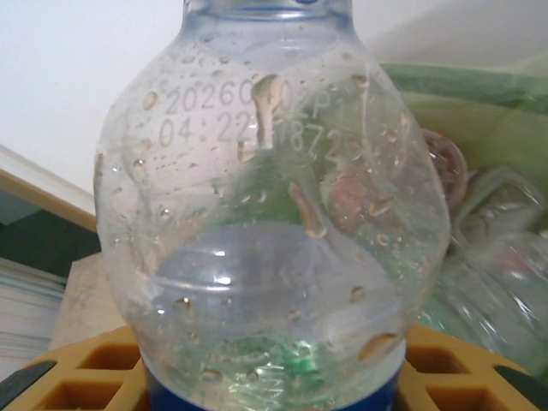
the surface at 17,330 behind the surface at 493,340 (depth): 63 centimetres
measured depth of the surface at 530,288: 15 centimetres
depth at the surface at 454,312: 16 centimetres
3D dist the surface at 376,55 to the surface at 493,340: 41 centimetres
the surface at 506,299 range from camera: 15 centimetres
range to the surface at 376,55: 46 centimetres
